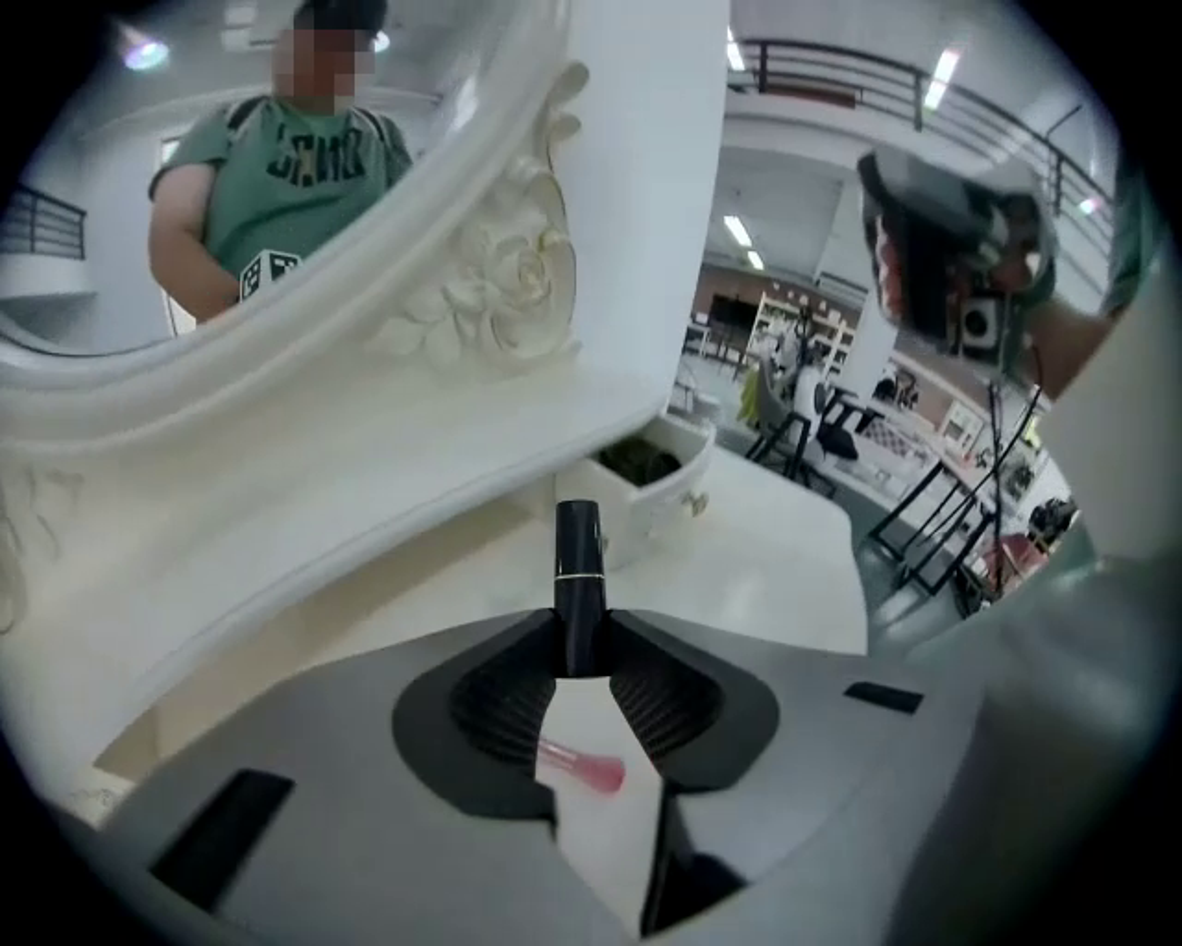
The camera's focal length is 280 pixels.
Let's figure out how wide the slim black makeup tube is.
Approx. 2.0 centimeters.

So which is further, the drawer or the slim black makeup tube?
The drawer.

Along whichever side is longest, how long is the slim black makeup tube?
Approx. 7.3 centimeters.

